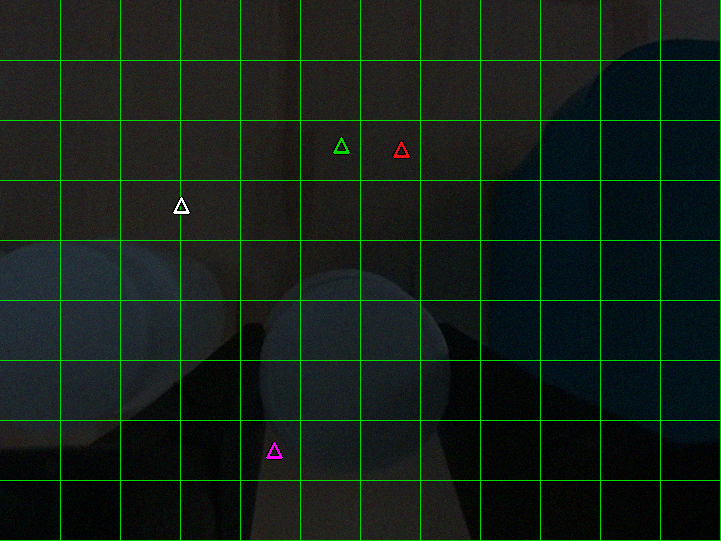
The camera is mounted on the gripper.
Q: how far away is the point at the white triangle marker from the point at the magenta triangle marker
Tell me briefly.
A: Close to 8.7 cm.
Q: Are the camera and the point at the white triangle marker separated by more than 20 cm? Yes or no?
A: No
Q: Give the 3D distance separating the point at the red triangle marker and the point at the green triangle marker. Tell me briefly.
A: Just about 2.0 cm.
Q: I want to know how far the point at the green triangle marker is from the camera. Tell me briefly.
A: Roughly 16.3 cm from the viewpoint.
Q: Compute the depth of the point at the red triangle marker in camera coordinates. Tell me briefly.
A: Around 16.5 cm.
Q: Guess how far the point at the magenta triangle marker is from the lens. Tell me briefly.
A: It's roughly 16.0 cm from the lens.
